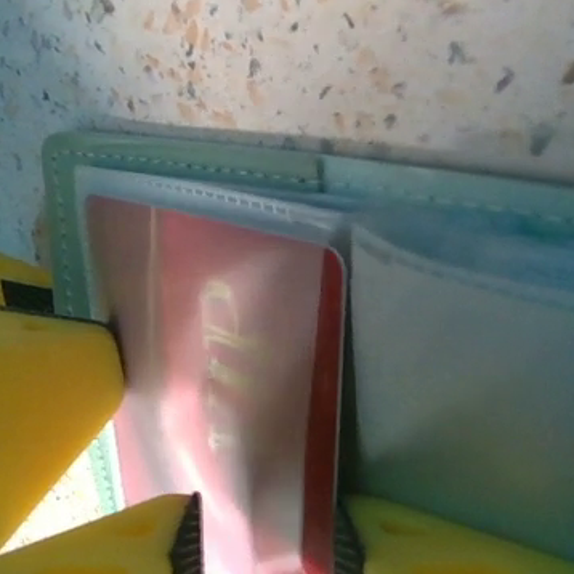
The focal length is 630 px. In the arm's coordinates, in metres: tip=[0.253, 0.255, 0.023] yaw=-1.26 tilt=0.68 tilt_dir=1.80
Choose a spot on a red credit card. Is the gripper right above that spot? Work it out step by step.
Red credit card: at (238, 367)
Spot straight below the gripper: (272, 517)
Error right in the picture ≈ -0.008 m
Error up in the picture ≈ 0.021 m
Picture right, in the arm's axes = (cos(yaw), sin(yaw)) = (cos(-1.26), sin(-1.26)) = (0.306, -0.952)
Picture up, in the arm's axes = (-sin(yaw), cos(yaw)) = (0.952, 0.306)
Move = error right * picture right + error up * picture up = -0.008 * (0.306, -0.952) + 0.021 * (0.952, 0.306) = (0.018, 0.014) m
Target = tip + move = (0.253, 0.255) + (0.018, 0.014) = (0.271, 0.269) m
Distance to move = sqrt(0.018^2 + 0.014^2) = 0.023 m
Lined up (within 0.02 m)? 0.023 >= 0.02, so no
